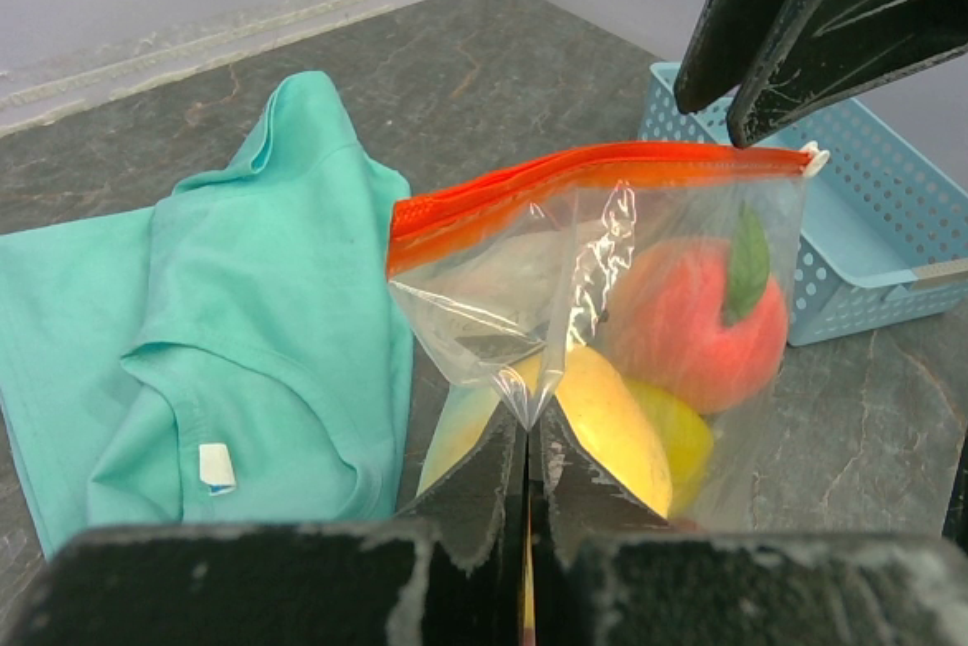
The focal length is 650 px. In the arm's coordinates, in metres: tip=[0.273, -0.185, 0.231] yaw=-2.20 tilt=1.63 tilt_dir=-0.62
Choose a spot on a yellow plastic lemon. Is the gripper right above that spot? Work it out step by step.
Yellow plastic lemon: at (615, 422)
Where the gripper would land: (528, 404)
Offset right in the image: about 0.032 m
Offset up in the image: about 0.022 m, ignoring height (the point only appears below the landing spot because of the viewpoint)
Image right, in the arm's axes = (cos(yaw), sin(yaw)) = (cos(-2.20), sin(-2.20)) = (-0.589, -0.808)
Image up, in the arm's axes = (-sin(yaw), cos(yaw)) = (0.808, -0.589)
Move = offset right * image right + offset up * image up = 0.032 * (-0.589, -0.808) + 0.022 * (0.808, -0.589) = (-0.001, -0.039) m
New position = tip + move = (0.273, -0.185) + (-0.001, -0.039) = (0.272, -0.224) m
Distance to move = sqrt((-0.001)^2 + (-0.039)^2) = 0.039 m
Lined up (within 0.02 m)? 0.039 >= 0.02, so no
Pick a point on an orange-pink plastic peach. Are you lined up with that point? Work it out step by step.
Orange-pink plastic peach: at (686, 331)
Where the gripper would land: (528, 404)
Offset right in the image: about 0.067 m
Offset up in the image: about 0.073 m
Image right, in the arm's axes = (cos(yaw), sin(yaw)) = (cos(-2.20), sin(-2.20)) = (-0.589, -0.808)
Image up, in the arm's axes = (-sin(yaw), cos(yaw)) = (0.808, -0.589)
Move = offset right * image right + offset up * image up = 0.067 * (-0.589, -0.808) + 0.073 * (0.808, -0.589) = (0.020, -0.097) m
New position = tip + move = (0.273, -0.185) + (0.020, -0.097) = (0.293, -0.282) m
Distance to move = sqrt(0.020^2 + (-0.097)^2) = 0.099 m
Lined up (within 0.02 m)? 0.099 >= 0.02, so no
